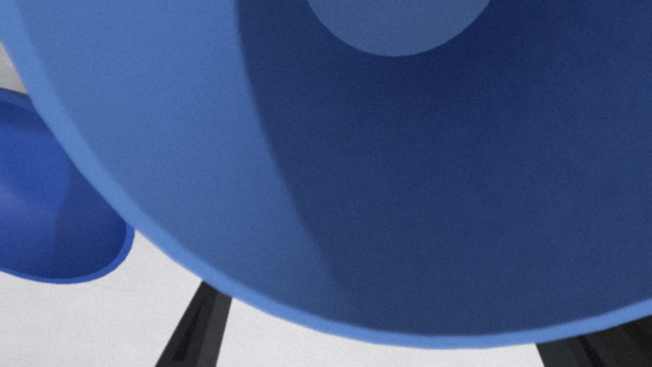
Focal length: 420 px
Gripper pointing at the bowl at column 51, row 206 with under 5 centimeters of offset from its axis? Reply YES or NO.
NO
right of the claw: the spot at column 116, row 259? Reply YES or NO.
NO
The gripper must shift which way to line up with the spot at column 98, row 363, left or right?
left
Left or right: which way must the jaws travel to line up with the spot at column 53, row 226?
left
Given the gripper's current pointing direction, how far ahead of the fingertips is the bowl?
5.3 centimeters
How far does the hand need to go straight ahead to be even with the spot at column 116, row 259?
3.0 centimeters
